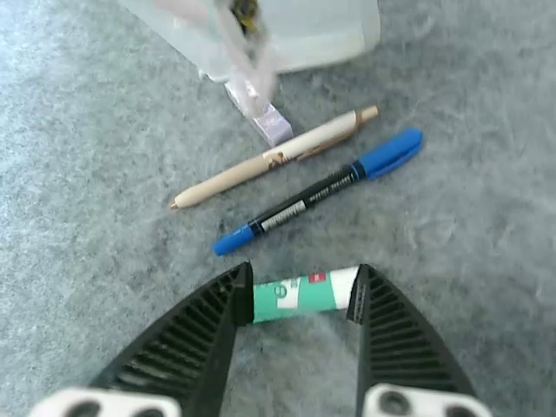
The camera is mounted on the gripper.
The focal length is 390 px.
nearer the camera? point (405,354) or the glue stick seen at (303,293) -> Point (405,354).
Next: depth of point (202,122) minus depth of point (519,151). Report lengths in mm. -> 57 millimetres.
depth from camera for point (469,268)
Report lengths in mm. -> 206 millimetres.
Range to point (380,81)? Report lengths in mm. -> 268 millimetres.
